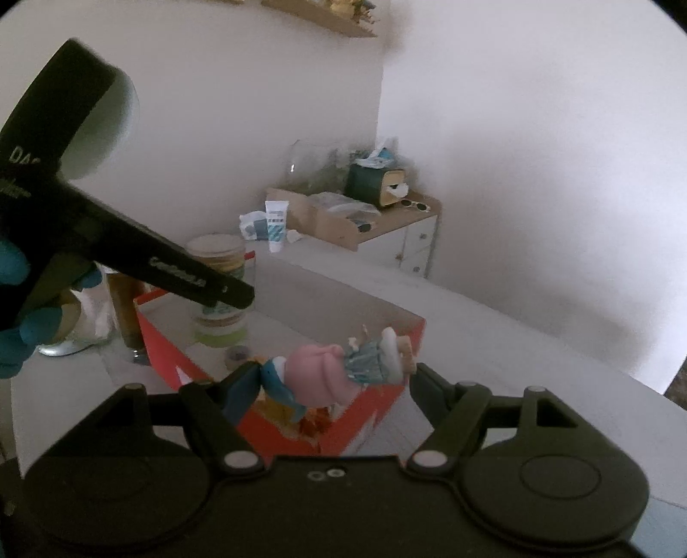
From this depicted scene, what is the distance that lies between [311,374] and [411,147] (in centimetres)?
128.0

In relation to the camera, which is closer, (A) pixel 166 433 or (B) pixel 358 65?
(A) pixel 166 433

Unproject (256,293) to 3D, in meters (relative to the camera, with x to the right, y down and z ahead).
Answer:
(-0.128, 0.002, 0.505)

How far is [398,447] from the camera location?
32.0cm

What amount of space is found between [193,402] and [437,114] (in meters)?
1.31

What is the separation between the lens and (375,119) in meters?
1.22

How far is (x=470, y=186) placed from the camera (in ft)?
3.64

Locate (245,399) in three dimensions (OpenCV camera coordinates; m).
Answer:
(-0.034, 0.040, 0.114)

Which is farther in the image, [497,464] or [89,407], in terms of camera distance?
[89,407]

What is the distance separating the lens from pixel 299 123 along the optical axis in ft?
3.03

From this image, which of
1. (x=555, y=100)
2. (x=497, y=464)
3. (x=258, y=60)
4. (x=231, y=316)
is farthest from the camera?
(x=555, y=100)

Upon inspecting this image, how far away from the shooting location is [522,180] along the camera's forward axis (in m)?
0.97

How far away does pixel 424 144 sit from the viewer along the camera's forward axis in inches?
45.65

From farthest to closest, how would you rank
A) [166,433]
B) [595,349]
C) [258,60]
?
[595,349] → [258,60] → [166,433]

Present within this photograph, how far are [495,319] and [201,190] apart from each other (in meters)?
0.76

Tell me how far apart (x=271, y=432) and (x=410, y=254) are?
976mm

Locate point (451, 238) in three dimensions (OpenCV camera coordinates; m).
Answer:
(0.468, -0.223, 1.237)

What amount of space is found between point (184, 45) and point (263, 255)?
0.59 meters

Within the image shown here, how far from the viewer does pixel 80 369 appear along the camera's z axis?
340 mm

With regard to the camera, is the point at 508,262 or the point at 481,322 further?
the point at 508,262

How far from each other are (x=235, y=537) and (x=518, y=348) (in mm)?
568

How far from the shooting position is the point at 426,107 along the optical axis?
1.09m

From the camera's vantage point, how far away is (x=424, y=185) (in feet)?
4.02
